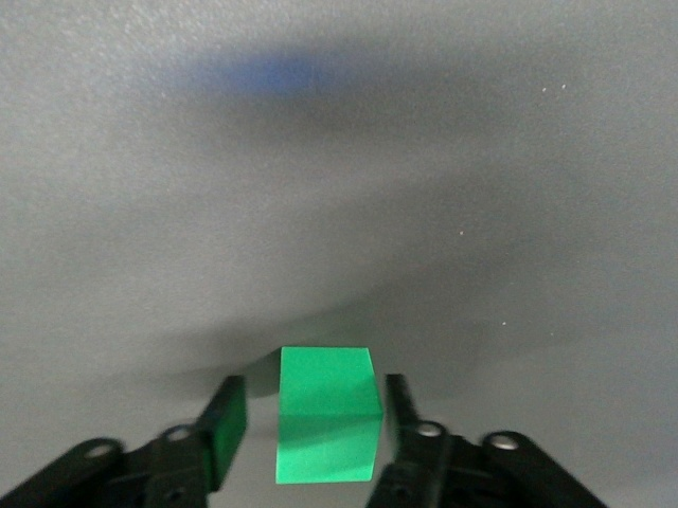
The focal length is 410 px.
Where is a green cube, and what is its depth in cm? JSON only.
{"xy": [331, 406], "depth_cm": 13.3}
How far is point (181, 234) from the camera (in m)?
0.14
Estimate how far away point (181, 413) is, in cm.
16.8
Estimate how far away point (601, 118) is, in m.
0.13
